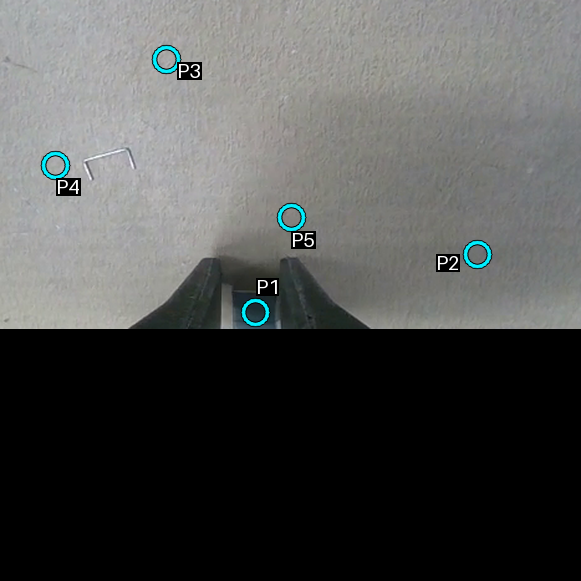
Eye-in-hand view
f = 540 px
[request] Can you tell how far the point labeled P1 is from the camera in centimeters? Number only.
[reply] 15.4
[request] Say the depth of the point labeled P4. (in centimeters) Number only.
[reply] 14.0
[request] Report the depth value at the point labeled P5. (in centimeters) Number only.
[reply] 14.6
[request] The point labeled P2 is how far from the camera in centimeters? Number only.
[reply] 15.0
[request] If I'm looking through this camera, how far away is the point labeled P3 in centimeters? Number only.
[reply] 13.2
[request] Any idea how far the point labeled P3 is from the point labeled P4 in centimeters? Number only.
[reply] 4.2
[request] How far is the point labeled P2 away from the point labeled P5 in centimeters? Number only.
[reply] 5.2
